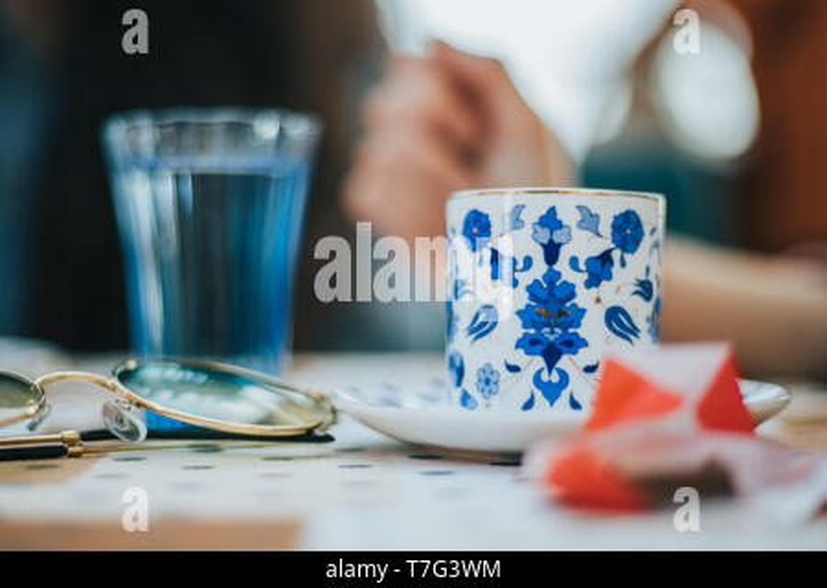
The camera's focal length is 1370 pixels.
How far does point (785,482) lie from the point of view of this shot in inches? Digits only.
=> 12.0
The drinking glass near (212,228) is how far from the camera in inches? Digits only.
=> 19.0
Does the camera see the white teacup with blue floral pattern near (548,293) at a greater distance than point (715,480)?
=> Yes
Can you measure the white teacup with blue floral pattern near (548,293) to the drinking glass near (212,228) in inches? Digits only.
=> 6.3
I'd like the distance from the camera to the white saucer near (493,425). [inches] Digits only.
=> 13.4
Point (0,394) is how far from the camera in inches? Digits only.
=> 14.0
is point (491,293) closer than 23 in to the camera
=> Yes
Could you tell me how far apart point (491,293) and the white saucer near (493,425) really are in inches? Digits only.
=> 1.9
